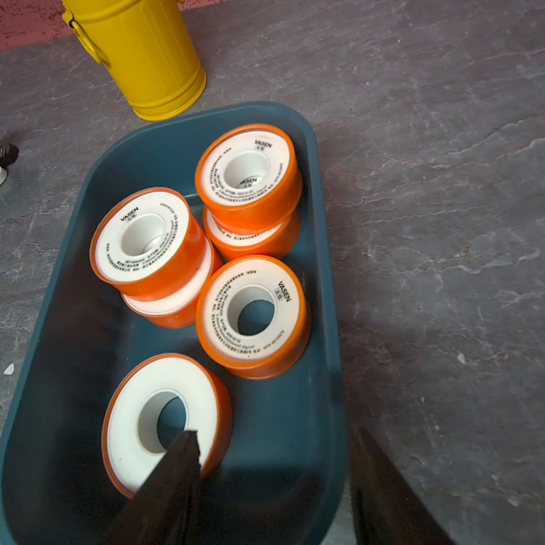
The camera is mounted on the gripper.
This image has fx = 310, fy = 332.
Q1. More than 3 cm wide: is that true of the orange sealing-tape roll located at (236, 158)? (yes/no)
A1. Yes

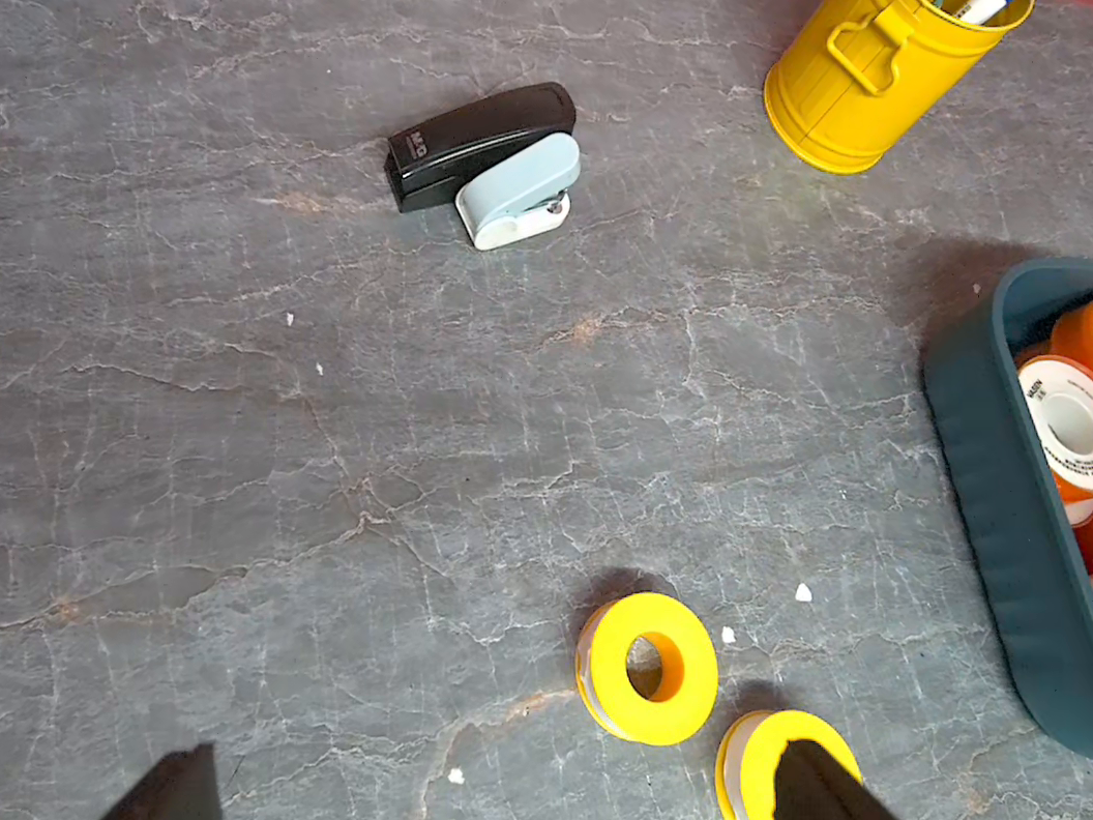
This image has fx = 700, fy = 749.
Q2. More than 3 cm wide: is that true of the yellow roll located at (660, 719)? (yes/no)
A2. Yes

